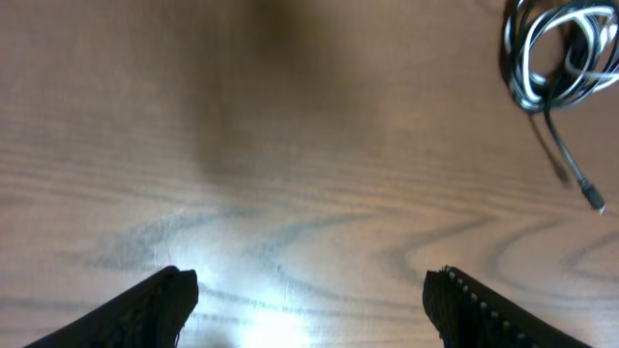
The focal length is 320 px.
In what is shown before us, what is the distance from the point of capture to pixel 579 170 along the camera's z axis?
0.998 feet

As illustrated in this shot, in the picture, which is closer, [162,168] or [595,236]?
[162,168]

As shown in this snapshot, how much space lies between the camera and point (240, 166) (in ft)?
0.76

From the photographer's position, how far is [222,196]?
0.751ft

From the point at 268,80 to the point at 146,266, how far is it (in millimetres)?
159

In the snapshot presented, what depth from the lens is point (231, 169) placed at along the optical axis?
0.753ft

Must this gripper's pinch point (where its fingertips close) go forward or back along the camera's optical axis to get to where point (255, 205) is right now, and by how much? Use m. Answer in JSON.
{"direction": "forward", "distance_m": 0.140}

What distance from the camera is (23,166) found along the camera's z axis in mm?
199

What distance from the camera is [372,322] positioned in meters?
0.26

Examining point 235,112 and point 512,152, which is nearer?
point 235,112

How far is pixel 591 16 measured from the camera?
0.25 meters

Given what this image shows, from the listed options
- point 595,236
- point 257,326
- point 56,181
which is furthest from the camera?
point 595,236

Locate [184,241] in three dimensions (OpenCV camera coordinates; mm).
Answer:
(-91, 48, 224)

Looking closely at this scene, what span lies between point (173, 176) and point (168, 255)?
0.06 m

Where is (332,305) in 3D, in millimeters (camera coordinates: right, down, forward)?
(16, 107, 254)

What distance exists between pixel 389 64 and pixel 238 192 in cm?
15.8

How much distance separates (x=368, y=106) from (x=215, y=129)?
11.9 cm

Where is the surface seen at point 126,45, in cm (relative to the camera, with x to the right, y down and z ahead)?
(-12.5, -8.6, 20.9)

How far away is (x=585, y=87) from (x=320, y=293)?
0.29 metres

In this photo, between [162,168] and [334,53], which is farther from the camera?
[334,53]

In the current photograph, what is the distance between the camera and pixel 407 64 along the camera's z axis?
0.26m

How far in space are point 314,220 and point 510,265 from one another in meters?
0.20

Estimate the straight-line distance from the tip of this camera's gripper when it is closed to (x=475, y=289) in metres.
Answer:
0.05

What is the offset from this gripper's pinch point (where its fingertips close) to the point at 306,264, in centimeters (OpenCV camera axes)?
(-0.4, 3.7, 15.1)

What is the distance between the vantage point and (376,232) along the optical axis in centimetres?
26.0

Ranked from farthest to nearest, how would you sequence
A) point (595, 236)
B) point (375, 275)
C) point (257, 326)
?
point (595, 236), point (375, 275), point (257, 326)

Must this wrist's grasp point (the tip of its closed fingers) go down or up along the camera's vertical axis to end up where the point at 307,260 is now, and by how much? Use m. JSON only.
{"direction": "down", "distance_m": 0.034}
